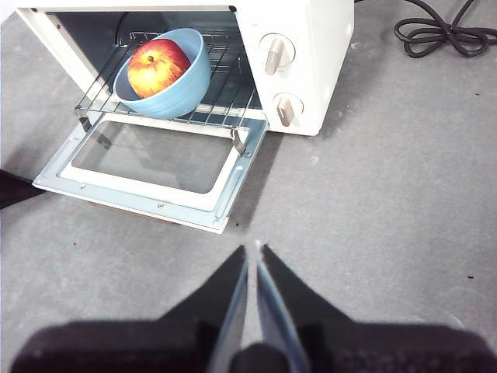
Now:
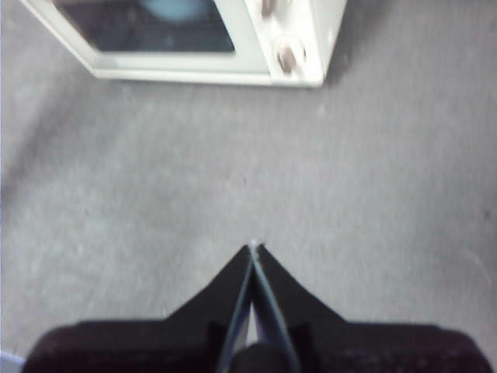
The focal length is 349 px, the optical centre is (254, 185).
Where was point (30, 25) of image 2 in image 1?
[37, 52]
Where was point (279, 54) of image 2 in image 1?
[280, 108]
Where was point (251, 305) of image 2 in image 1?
on the gripper
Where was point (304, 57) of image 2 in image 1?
[302, 112]
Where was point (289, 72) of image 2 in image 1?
[287, 126]
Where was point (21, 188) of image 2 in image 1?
[10, 214]
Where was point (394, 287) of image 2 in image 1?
hidden
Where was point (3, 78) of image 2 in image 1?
[4, 101]
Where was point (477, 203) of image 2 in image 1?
[461, 266]
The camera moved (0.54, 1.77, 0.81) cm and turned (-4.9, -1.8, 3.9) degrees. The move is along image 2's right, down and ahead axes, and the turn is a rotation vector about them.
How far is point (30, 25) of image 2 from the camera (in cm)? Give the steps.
In image 1: (37, 52)
Lens distortion: small
Corrected for the turn = (37, 52) rotated by (4.9, 1.8, -3.9) degrees = (35, 35)
Shift in y = 35 - 25 = 10 px
Pixels from centre = 35 - 185 = -150 px
Depth = (focal length · move down - pixels from centre · move ahead) / shift = (349 · 1.77 - (-150) · 0.81) / 10 = (617.73 - (-121.5)) / 10 = 739.23 / 10 = 73.9 cm
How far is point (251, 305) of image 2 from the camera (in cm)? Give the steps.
In image 1: it moves with the camera, so can't triangulate
Estimated depth ≈ 11.4 cm
